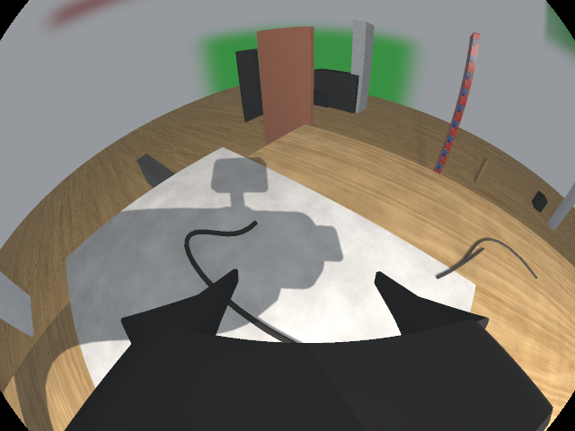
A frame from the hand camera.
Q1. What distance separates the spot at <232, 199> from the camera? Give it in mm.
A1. 319mm

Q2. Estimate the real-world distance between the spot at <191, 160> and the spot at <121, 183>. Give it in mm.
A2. 914mm

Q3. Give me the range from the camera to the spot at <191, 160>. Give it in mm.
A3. 2005mm

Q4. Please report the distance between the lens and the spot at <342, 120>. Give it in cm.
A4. 257.3cm

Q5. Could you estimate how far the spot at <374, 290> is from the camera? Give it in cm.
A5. 20.9cm

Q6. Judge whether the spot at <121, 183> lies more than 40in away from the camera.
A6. yes

